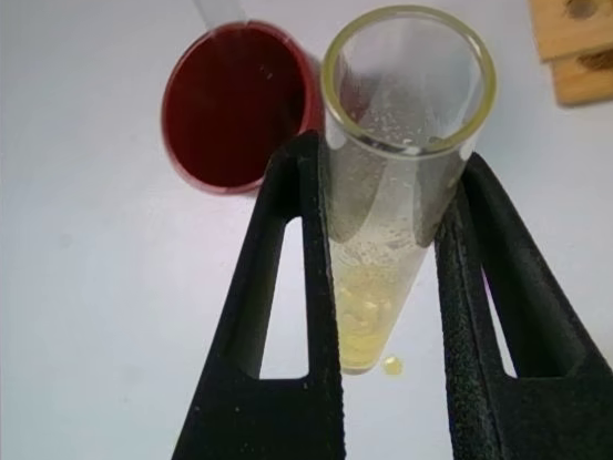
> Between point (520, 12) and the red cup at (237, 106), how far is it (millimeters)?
157
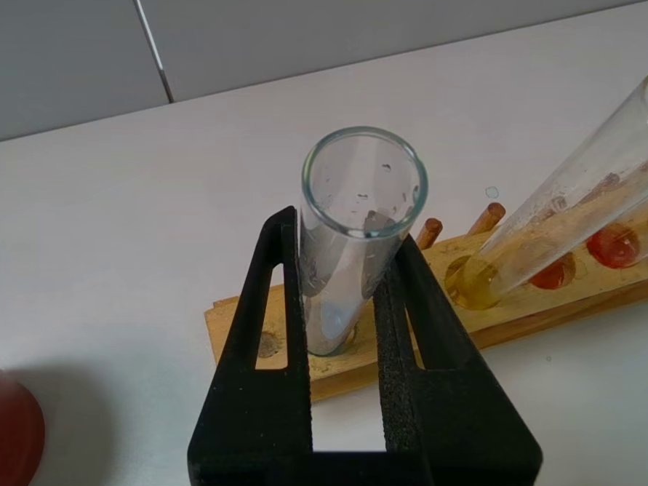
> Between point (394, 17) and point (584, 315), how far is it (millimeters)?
228
